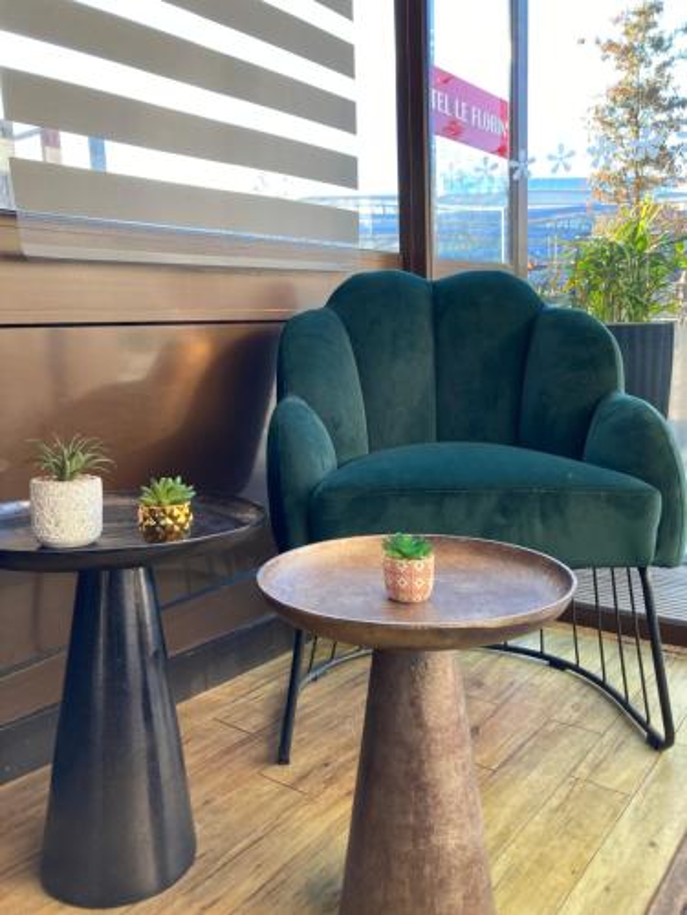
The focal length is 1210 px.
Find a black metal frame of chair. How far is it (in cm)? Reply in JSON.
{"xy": [548, 659], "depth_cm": 221.4}
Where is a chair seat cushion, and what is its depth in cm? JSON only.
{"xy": [491, 502], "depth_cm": 188.7}
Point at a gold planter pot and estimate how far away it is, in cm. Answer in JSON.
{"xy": [165, 522], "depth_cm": 159.1}
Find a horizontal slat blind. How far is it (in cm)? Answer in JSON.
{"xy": [173, 204], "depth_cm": 204.7}
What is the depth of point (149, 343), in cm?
203.6
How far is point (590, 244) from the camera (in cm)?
253.5
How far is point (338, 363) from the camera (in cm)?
219.0
